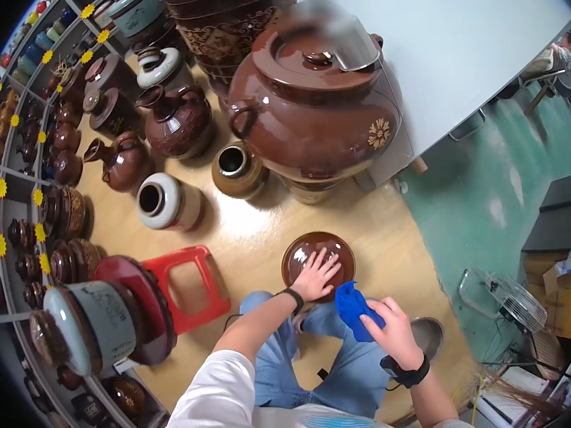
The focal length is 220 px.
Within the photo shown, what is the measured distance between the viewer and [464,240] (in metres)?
0.832

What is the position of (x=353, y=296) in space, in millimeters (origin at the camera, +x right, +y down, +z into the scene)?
(116, 145, 350)

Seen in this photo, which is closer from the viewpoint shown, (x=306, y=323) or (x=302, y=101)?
(x=302, y=101)

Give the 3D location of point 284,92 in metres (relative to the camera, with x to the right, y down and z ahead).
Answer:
(-0.004, -0.215, 0.348)

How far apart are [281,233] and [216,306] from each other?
439 mm

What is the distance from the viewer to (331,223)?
967 mm

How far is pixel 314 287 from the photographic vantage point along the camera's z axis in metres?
0.526

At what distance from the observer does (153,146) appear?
31.56 inches

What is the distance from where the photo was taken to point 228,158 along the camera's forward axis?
68.9 cm

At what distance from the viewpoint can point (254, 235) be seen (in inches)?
38.61

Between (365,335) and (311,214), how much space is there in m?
0.678

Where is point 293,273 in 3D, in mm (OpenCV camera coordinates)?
(26, 193, 697)

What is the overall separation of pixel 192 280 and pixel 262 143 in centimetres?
78.4

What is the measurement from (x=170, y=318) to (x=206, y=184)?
664mm

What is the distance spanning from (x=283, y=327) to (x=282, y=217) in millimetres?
492

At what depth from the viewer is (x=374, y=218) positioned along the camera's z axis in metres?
0.948

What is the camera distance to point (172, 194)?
744mm

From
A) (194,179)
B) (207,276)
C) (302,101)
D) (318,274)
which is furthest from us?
(194,179)

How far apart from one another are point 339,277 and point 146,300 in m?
0.553

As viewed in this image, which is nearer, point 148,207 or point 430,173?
point 148,207

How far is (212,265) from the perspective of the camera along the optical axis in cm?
96.0

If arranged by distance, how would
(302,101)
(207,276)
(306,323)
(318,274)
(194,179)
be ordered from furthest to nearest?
(194,179) → (207,276) → (306,323) → (318,274) → (302,101)
